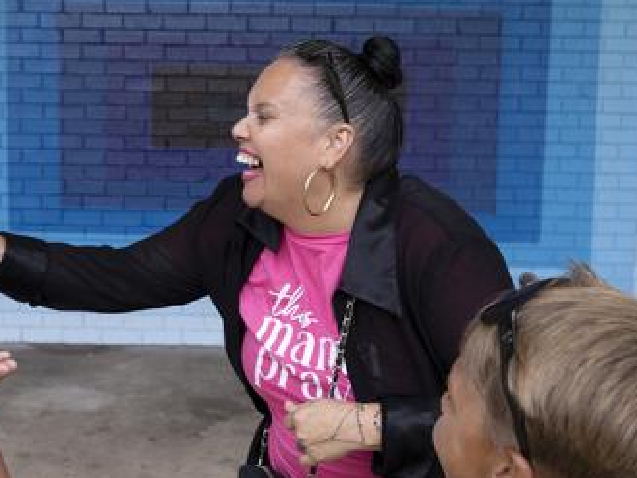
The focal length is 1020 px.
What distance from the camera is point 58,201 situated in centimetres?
665

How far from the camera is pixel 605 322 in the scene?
1.10m

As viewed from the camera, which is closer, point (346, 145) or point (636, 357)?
point (636, 357)

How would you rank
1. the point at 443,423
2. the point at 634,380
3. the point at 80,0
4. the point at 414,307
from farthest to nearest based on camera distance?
the point at 80,0 > the point at 414,307 > the point at 443,423 > the point at 634,380

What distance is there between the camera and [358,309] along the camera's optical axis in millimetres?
1820

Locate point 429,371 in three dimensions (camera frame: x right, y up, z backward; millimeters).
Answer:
(194, -232, -1800)

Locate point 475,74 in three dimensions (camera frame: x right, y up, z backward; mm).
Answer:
(1012, 1064, -6736)

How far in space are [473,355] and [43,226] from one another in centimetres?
582

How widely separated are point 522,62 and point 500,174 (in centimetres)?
73

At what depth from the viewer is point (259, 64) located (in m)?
6.71

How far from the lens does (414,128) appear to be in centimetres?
679

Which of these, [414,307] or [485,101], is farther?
[485,101]

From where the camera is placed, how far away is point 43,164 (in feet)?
21.7

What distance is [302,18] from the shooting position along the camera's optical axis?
667 centimetres

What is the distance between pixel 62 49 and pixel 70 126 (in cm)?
49

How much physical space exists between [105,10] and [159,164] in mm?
1040

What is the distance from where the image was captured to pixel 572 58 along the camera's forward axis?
6.75m

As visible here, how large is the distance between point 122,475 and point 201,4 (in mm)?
3352

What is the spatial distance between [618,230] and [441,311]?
5.43 m

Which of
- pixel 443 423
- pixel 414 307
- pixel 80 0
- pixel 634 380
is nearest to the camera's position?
pixel 634 380

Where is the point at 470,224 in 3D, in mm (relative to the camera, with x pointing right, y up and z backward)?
(269, 25, -1845)

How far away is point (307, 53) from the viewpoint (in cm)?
193

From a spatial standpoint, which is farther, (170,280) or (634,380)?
(170,280)
